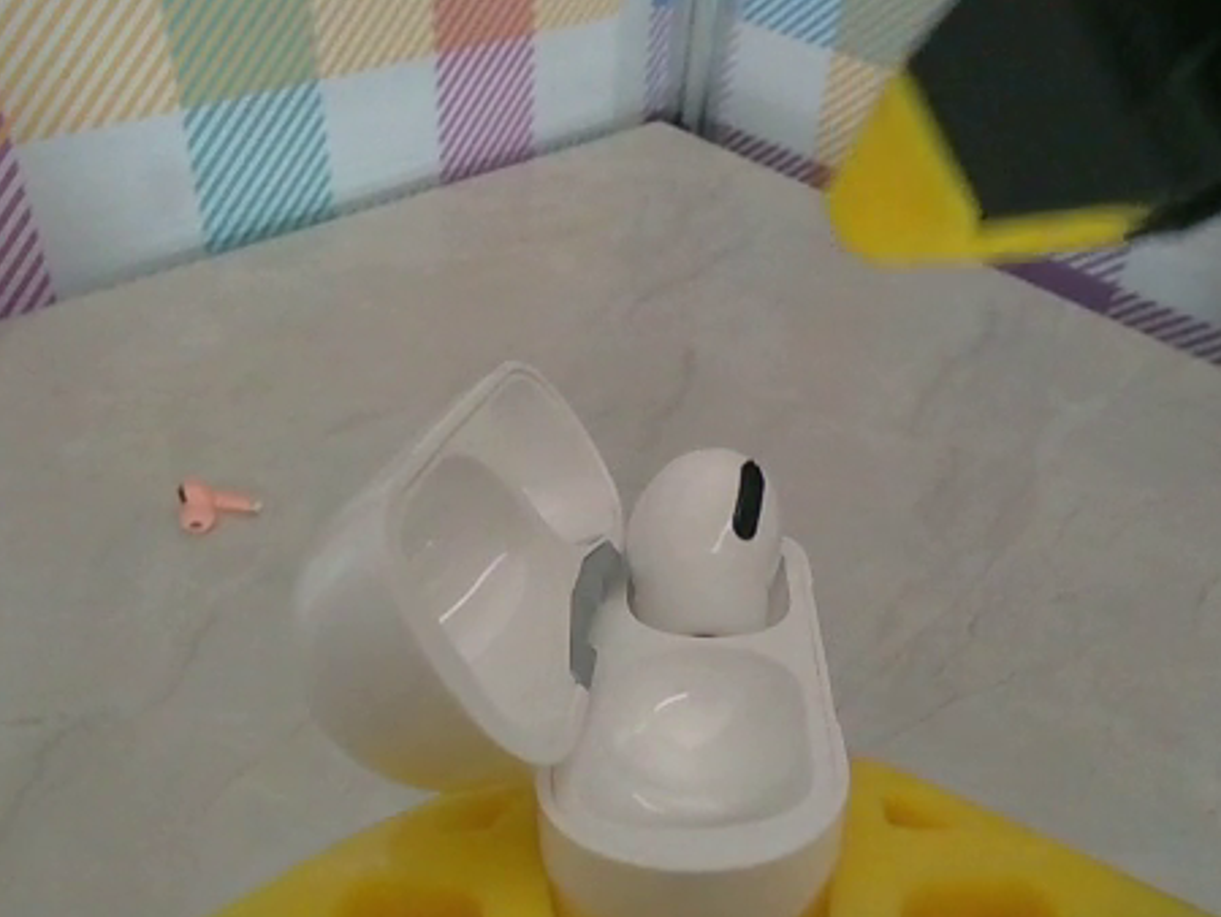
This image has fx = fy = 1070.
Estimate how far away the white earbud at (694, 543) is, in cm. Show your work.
Physical span ≈ 1.4 cm
Edge pixels: (628, 543), (780, 543)
Span in pixels = 780 - 628 = 152 px
Distance = focal length * physical span / span in pixels = 1070 * 1.4 / 152 = 9.9 cm
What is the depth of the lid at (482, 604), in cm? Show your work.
Physical span ≈ 2.1 cm
Edge pixels: (369, 483), (582, 712)
Span in pixels = sqrt((582 - 369)^2 + (712 - 483)^2) = 313 px
Distance = focal length * physical span / span in pixels = 1070 * 2.1 / 313 = 7.2 cm
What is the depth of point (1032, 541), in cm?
48.4
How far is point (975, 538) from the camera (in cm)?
48.1
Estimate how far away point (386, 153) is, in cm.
69.9
